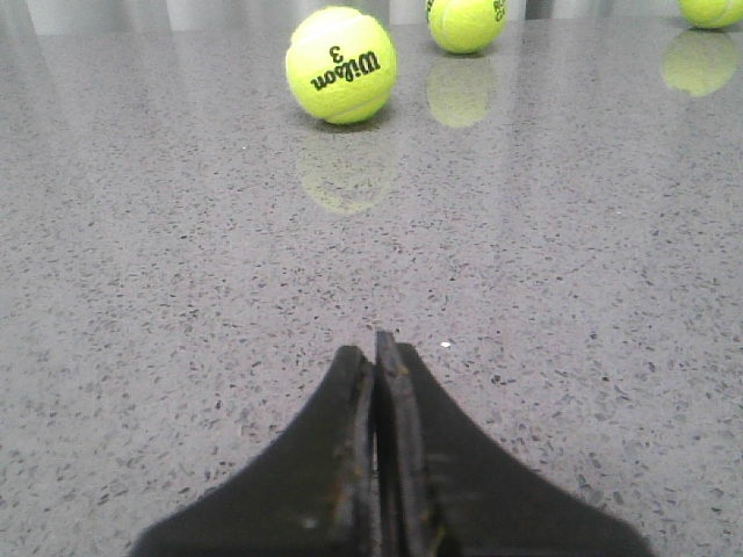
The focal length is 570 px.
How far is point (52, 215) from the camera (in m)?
0.281
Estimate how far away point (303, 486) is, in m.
0.067
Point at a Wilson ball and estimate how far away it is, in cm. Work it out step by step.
Pixel: (340, 64)
Endpoints: (286, 66), (396, 66)
Apparent size = 396 - 286 = 110 px
True size ≈ 6.6 cm
Depth = focal length * true size / apparent size = 570 * 6.6 / 110 = 34.2 cm
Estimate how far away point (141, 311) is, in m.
0.215
